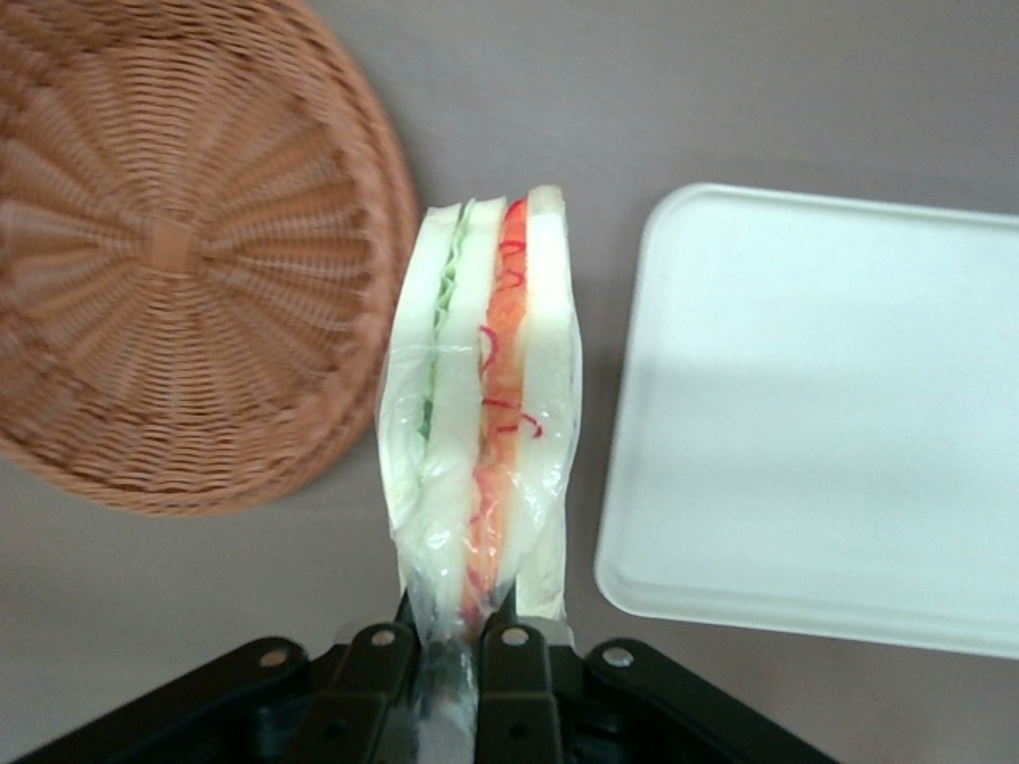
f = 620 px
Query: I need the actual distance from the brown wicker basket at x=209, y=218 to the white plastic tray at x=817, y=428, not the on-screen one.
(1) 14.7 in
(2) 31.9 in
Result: 1
